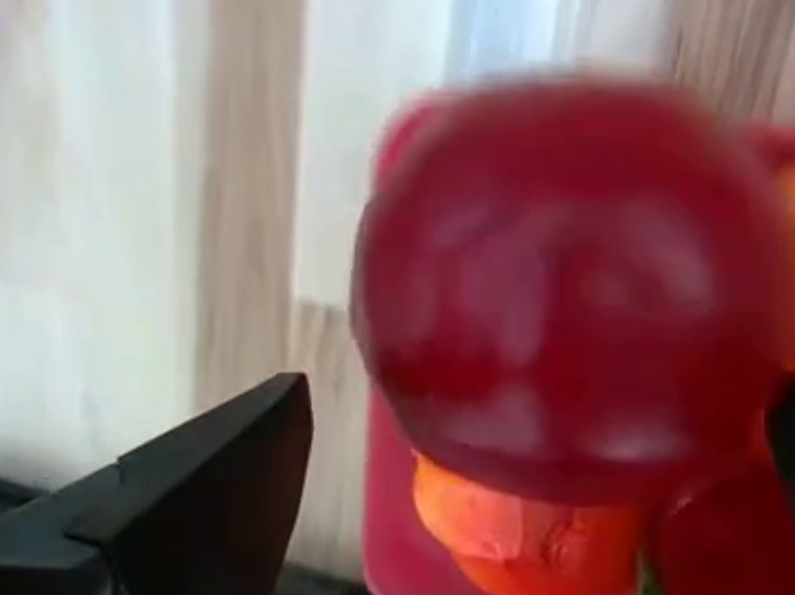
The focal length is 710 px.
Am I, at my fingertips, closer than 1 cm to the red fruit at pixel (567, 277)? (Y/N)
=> N.
